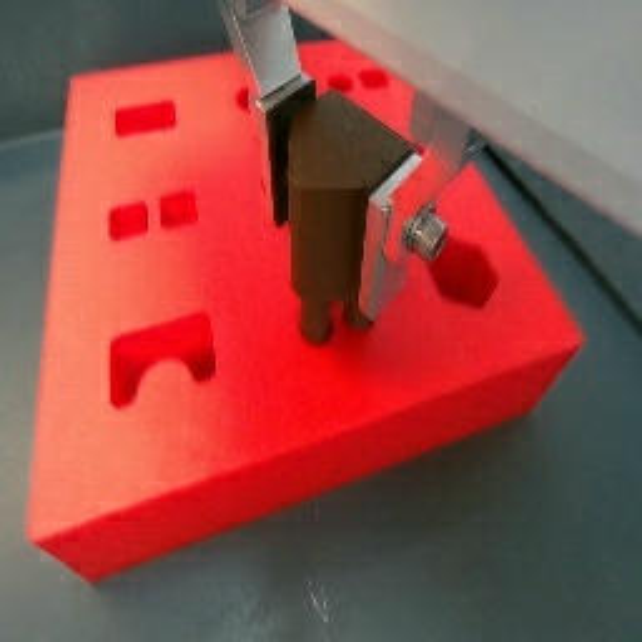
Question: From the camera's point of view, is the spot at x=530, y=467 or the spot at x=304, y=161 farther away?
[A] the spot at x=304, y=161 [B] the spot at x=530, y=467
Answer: B

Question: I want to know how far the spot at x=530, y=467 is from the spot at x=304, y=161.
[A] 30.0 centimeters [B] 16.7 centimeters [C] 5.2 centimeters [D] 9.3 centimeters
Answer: B

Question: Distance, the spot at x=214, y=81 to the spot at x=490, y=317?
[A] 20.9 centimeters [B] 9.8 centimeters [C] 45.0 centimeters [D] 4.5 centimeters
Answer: A

